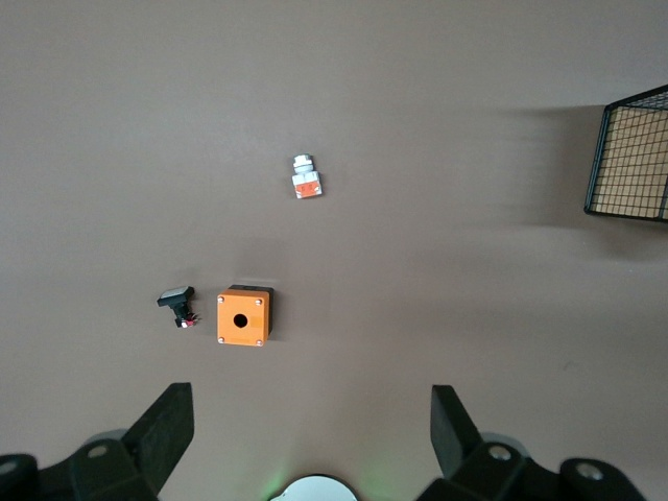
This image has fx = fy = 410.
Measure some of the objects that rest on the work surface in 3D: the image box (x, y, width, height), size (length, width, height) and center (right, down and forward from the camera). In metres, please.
1. orange square box: [217, 285, 56, 62], [0.087, 0.080, 0.062], [-0.133, 0.095, 0.637] m
2. small black connector: [158, 286, 40, 42], [0.064, 0.052, 0.030], [-0.255, 0.094, 0.662] m

